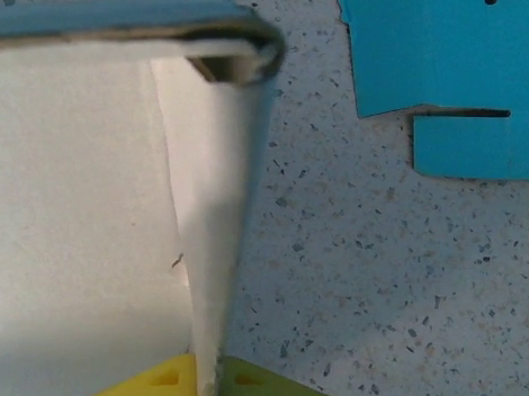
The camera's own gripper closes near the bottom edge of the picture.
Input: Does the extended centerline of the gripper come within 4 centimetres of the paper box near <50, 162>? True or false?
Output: false
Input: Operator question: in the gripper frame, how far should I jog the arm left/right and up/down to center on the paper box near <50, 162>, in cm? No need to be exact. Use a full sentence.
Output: Aligning the claw with the paper box near <50, 162> in the end effector's frame takes 5 centimetres left and 3 centimetres up.
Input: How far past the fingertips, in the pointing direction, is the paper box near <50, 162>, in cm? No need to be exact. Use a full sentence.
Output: Along the gripper's pointing direction, the paper box near <50, 162> lies ahead of the fingertips by 6 centimetres.
